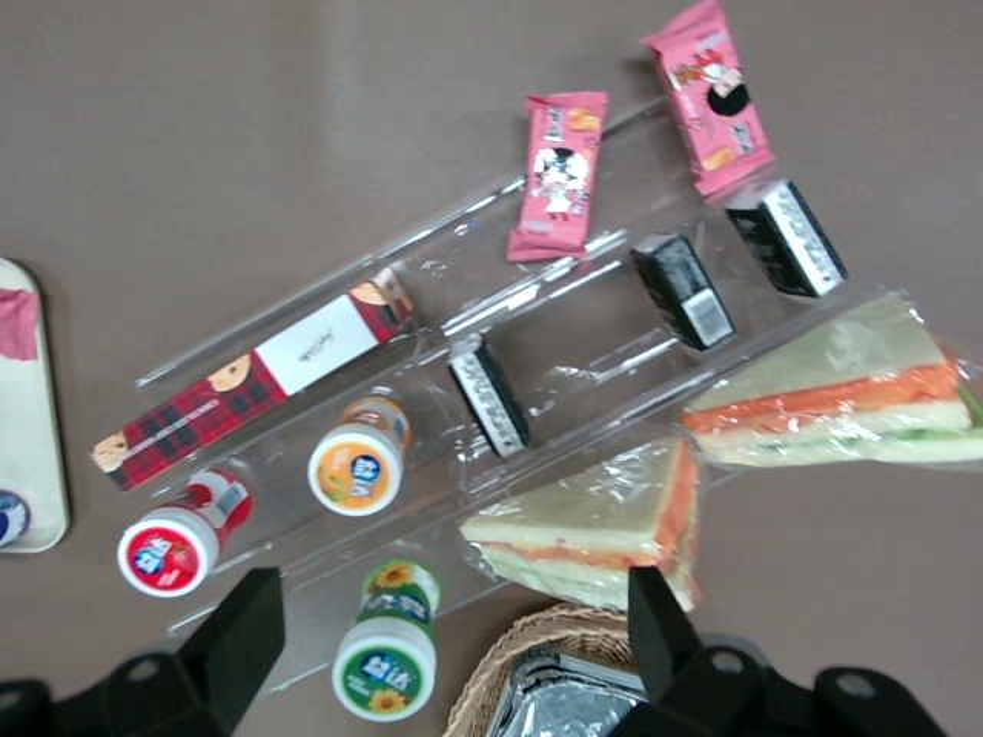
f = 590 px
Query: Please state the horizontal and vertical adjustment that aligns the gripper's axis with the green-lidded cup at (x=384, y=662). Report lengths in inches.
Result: 2.0 in to the left, 4.8 in down
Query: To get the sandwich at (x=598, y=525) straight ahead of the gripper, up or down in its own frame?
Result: down
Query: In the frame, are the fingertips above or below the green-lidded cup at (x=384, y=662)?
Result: above
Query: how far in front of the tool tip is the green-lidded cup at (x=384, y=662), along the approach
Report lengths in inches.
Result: about 5.7 in
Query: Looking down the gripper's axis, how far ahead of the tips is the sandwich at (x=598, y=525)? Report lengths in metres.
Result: about 0.147 m
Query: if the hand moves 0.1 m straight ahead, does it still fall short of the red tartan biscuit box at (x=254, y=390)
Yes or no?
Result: yes
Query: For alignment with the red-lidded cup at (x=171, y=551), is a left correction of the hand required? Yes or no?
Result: yes
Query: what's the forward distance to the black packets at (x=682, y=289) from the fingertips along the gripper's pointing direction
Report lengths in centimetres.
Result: about 21.9 cm
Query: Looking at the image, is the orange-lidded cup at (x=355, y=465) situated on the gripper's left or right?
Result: left
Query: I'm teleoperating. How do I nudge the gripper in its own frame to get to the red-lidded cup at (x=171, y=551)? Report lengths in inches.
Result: 7.6 in to the left, 3.4 in down, 7.7 in forward
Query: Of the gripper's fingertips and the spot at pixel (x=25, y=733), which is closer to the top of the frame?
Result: the gripper's fingertips
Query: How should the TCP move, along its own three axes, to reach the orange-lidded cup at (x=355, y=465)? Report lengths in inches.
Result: 3.0 in to the left, 1.2 in down, 7.7 in forward
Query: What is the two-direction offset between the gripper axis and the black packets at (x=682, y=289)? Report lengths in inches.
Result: 4.8 in to the right, 3.0 in up
